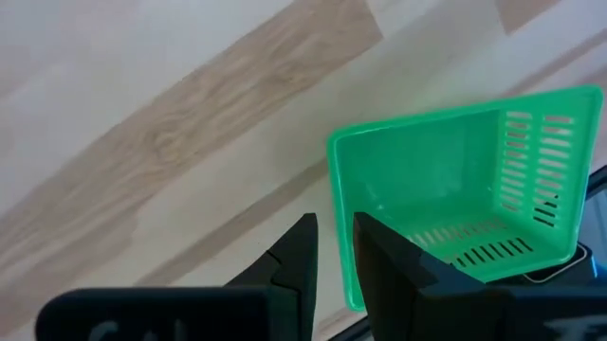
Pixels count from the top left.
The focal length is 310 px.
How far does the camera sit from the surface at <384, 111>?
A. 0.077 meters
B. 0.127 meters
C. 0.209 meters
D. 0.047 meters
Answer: C.
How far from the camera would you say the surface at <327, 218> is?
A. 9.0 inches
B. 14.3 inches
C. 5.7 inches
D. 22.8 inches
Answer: A.
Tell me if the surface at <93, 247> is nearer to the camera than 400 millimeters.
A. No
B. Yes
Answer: B.
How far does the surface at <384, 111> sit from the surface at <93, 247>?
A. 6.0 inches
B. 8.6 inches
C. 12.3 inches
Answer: B.
